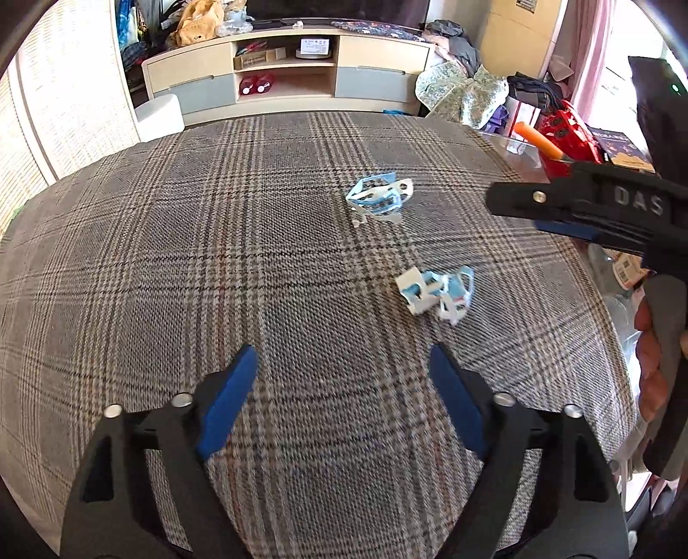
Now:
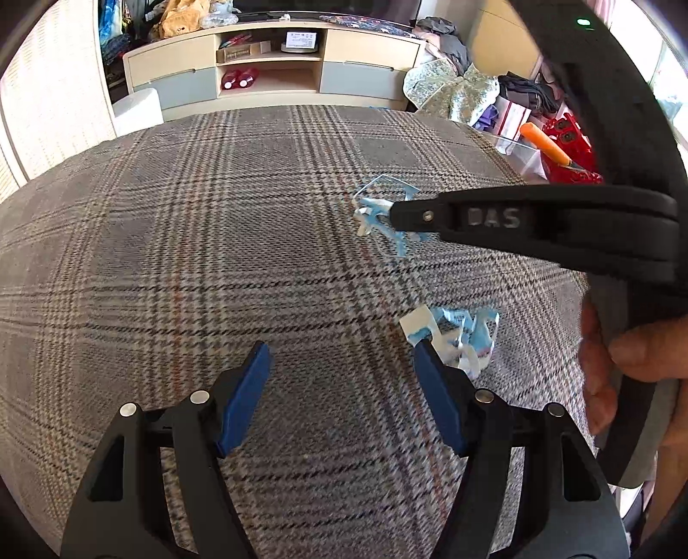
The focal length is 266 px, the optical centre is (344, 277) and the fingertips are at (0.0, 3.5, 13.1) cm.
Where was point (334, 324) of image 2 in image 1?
[346, 282]
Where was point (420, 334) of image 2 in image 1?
[411, 290]
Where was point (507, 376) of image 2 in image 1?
[492, 332]
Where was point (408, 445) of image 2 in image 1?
[404, 378]
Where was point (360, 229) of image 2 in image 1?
[367, 213]
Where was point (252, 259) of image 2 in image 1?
[283, 235]
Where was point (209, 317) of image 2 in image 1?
[249, 276]
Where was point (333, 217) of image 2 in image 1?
[346, 204]
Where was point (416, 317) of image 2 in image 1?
[408, 276]
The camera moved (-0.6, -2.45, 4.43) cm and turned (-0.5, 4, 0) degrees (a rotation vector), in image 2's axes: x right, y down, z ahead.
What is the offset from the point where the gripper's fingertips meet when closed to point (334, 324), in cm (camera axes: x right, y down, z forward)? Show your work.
Same point in image 1: (346, 282)
Lens distortion: small
With the camera's turn undone = (346, 282) rotated by (0.5, -4, 0) degrees = (327, 280)
Disparity in y = 280 − 324 = -44 px
Pixels from centre = 280 − 277 = 3 px
Depth = (focal length × move down − pixels from centre × move ahead) ÷ disparity = (266 × (-2.45) − 3 × 4.43) ÷ (-44) = (-651.7 − 13.29) ÷ (-44) = -664.99 ÷ (-44) = 15.1 cm
Right of the camera = (x − centre x) × depth ÷ focal length = (334 − 344) × 15.1 ÷ 266 = -0.6 cm
Down from the camera = (y − centre y) × depth ÷ focal length = (324 − 277) × 15.1 ÷ 266 = 2.7 cm
From the fingertips = (right, down, depth) − fingertips = (-0.6, 2.7, 15.1) − (0.0, 3.5, 13.1) = (-0.6, -0.8, 2.0) cm
Between the fingers? no
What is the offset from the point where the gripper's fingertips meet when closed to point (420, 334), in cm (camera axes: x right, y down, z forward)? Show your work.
Same point in image 1: (411, 290)
Lens distortion: too large to triangulate
Depth by eye ≈ 13.7 cm
Right of the camera ≈ 4.1 cm
Down from the camera ≈ 3.1 cm
From the fingertips = (right, down, depth) − fingertips = (4.1, 3.1, 13.7) − (0.0, 3.5, 13.1) = (4.1, -0.4, 0.6) cm
Between the fingers? maybe
